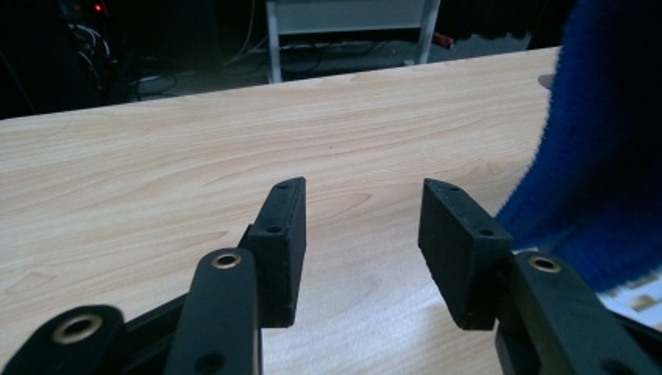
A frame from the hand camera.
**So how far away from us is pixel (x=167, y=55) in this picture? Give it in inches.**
58.4 in

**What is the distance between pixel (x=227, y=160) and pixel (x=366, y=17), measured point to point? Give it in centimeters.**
150.7 cm

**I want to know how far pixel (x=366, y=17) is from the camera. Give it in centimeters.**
154.2 cm

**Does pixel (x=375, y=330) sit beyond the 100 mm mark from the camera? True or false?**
true

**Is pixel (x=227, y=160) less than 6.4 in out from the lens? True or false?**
false

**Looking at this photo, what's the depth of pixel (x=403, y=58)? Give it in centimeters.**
190.7 cm

